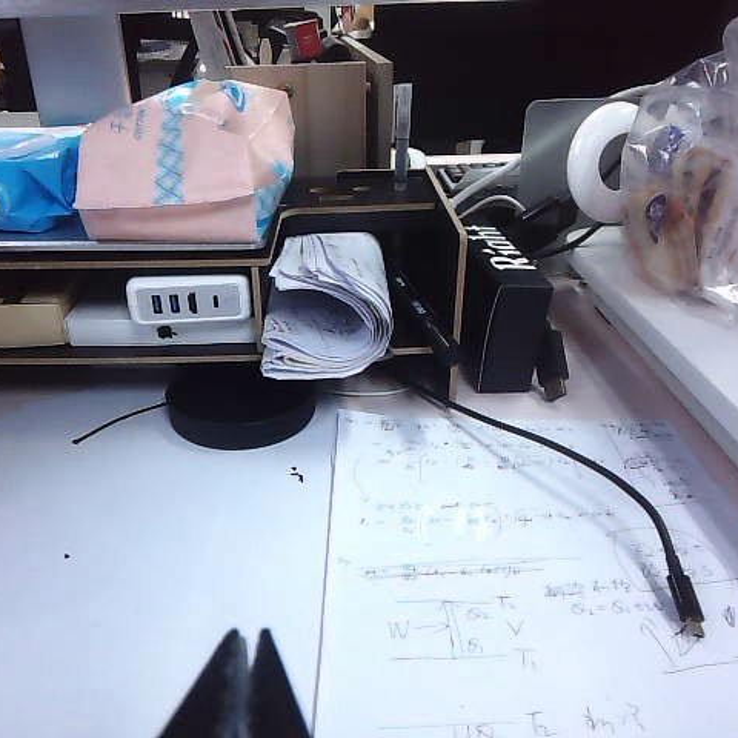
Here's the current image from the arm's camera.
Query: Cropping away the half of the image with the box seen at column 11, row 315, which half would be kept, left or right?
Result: right
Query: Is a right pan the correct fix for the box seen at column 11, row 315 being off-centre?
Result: no
